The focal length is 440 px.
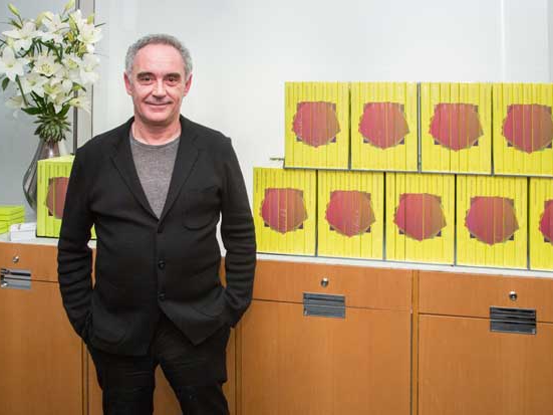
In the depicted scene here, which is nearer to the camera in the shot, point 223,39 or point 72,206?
point 72,206

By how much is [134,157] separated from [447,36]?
1.45m

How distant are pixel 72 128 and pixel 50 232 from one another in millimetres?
666

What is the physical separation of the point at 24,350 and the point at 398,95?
179 cm

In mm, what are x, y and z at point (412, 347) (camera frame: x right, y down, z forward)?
(475, 485, 1539)

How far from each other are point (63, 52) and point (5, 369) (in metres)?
1.37

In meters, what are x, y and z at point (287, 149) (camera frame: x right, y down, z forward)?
(0.04, -0.22, 1.65)

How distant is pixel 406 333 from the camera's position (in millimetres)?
1542

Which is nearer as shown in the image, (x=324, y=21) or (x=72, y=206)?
(x=72, y=206)

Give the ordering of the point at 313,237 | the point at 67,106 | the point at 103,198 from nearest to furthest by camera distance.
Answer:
the point at 103,198 → the point at 313,237 → the point at 67,106

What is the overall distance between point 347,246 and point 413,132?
1.55ft

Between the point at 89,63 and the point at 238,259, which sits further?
the point at 89,63

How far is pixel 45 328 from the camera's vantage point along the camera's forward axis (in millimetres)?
1836

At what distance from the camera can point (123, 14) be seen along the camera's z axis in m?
2.32

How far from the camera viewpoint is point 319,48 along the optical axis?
2.09 m

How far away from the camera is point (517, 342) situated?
146 cm

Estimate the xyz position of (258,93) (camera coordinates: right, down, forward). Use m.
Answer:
(-0.09, -0.55, 2.17)

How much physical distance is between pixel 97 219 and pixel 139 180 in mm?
213

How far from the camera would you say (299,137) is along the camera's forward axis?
1.63m

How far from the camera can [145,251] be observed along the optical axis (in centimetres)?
137

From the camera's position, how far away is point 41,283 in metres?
1.83

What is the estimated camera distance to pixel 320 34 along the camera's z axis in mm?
2085

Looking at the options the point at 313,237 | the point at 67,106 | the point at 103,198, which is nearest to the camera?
the point at 103,198
